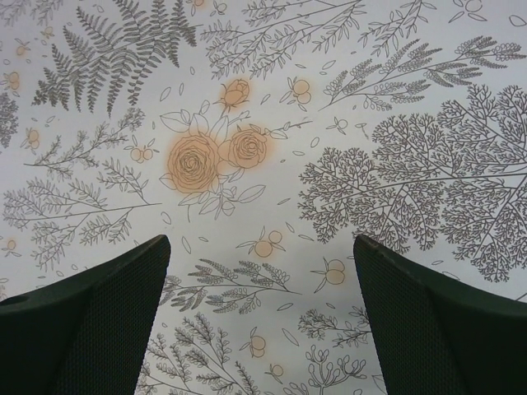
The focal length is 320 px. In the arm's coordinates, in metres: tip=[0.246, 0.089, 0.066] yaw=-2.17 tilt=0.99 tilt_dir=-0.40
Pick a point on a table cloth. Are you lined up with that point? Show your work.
Table cloth: at (260, 132)
Where the gripper would land if lowered straight down: (288, 238)
Error right in the picture ≈ -0.018 m
Error up in the picture ≈ 0.069 m
Picture right, in the arm's axes = (cos(yaw), sin(yaw)) = (cos(-2.17), sin(-2.17)) = (-0.564, -0.826)
Picture up, in the arm's axes = (-sin(yaw), cos(yaw)) = (0.826, -0.564)
Move = error right * picture right + error up * picture up = -0.018 * (-0.564, -0.826) + 0.069 * (0.826, -0.564) = (0.067, -0.024) m
Target = tip + move = (0.246, 0.089) + (0.067, -0.024) = (0.313, 0.065) m
Distance to move = sqrt(0.067^2 + (-0.024)^2) = 0.071 m
Lined up (within 0.02 m)? 0.071 >= 0.02, so no
